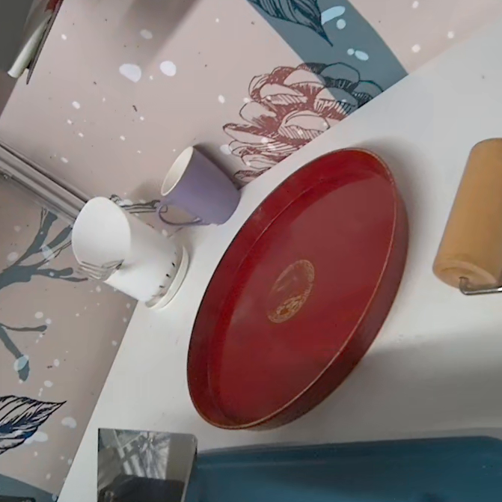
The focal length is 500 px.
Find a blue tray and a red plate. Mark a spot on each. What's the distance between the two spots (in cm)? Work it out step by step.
Blue tray: pixel (280, 495), depth ≈ 39.8 cm
Red plate: pixel (301, 292), depth ≈ 51.7 cm
Difference in the image plane ≈ 15.1 cm
Depth difference = 51.7 - 39.8 = 11.9 cm
Distance = √(difference in the image plane² + depth difference²) = √(15.1² + 11.9²) = 19.2 cm
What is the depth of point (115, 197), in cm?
97.1
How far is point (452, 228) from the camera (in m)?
0.339
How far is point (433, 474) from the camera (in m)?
0.303
